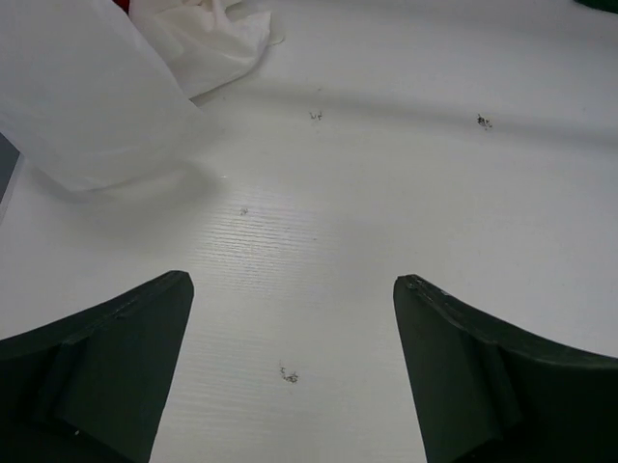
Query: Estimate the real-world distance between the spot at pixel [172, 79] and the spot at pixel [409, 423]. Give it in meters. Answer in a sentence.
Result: The direct distance between the spot at pixel [172, 79] and the spot at pixel [409, 423] works out to 0.33m.
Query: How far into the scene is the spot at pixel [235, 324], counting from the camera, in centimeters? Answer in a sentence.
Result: From where the picture was taken, the spot at pixel [235, 324] is about 34cm away.
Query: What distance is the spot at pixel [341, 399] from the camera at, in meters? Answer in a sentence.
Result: From the viewpoint of this photo, the spot at pixel [341, 399] is 0.33m away.
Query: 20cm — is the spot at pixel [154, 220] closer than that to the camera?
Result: no
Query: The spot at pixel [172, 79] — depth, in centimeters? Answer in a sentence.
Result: Looking through the camera, the spot at pixel [172, 79] is about 26cm away.
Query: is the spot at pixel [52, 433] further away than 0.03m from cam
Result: yes
